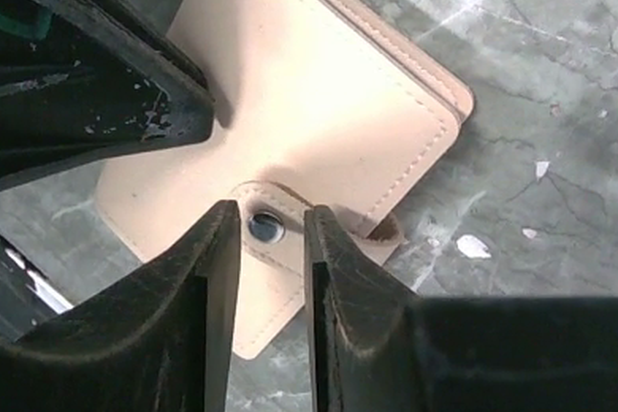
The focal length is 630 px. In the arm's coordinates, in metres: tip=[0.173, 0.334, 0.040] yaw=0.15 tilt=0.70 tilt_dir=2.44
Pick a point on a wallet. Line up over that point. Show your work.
Wallet: at (338, 111)
Spot straight below the gripper: (303, 191)
Gap right in the image ~ 0.008 m
Gap up in the image ~ 0.022 m
Image right, in the arm's axes = (cos(yaw), sin(yaw)) = (cos(0.15), sin(0.15)) = (0.989, 0.149)
Image up, in the arm's axes = (-sin(yaw), cos(yaw)) = (-0.149, 0.989)
Move = gap right * image right + gap up * image up = 0.008 * (0.989, 0.149) + 0.022 * (-0.149, 0.989) = (0.005, 0.023) m
New position = tip + move = (0.173, 0.334) + (0.005, 0.023) = (0.178, 0.357) m
Length of the move = sqrt(0.005**2 + 0.023**2) = 0.024 m
Lined up before moving (within 0.02 m)? 0.024 >= 0.02, so no
